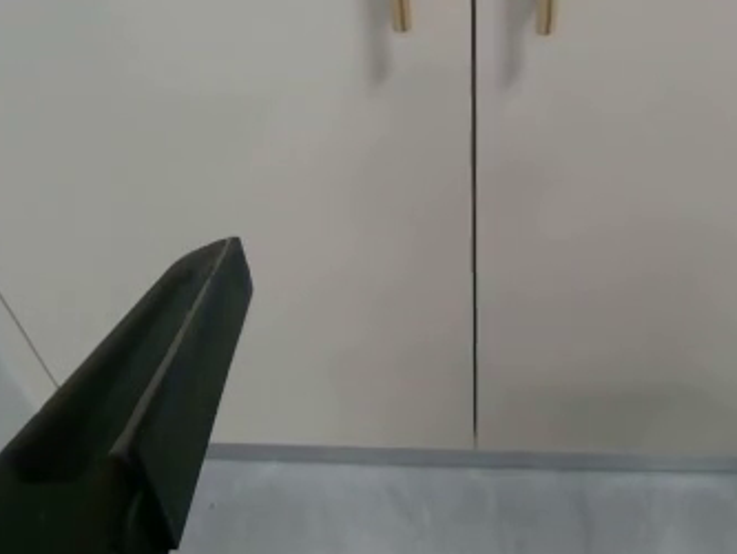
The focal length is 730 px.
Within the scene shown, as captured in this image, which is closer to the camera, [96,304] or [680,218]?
[680,218]

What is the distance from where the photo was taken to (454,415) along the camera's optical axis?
2.118 ft

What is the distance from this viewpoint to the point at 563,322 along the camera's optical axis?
0.554 m

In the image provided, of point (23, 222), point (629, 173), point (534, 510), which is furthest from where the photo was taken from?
point (534, 510)

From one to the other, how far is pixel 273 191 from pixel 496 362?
232mm

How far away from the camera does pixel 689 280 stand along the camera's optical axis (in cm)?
51.1

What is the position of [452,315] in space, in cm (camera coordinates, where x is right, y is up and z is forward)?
(6.6, -3.0, 55.9)

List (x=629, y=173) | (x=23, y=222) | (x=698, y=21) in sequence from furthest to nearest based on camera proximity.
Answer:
(x=23, y=222), (x=629, y=173), (x=698, y=21)

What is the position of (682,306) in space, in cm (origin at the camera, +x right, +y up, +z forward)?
(24.2, -2.3, 53.1)

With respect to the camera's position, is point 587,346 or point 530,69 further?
point 587,346

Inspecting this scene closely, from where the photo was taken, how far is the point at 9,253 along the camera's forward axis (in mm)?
563

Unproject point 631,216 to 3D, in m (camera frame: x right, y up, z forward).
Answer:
(0.180, 0.042, 0.478)

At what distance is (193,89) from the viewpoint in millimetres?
451

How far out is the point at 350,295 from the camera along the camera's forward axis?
0.554 meters

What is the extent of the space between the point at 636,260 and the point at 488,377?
168 mm

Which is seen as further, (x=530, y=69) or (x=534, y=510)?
(x=534, y=510)

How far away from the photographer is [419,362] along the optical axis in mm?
600

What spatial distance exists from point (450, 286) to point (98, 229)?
0.826 feet

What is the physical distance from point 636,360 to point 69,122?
447 mm

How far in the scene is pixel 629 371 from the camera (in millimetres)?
587

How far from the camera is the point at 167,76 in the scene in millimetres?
448

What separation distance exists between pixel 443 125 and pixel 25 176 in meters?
0.281

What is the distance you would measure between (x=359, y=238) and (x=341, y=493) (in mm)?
388
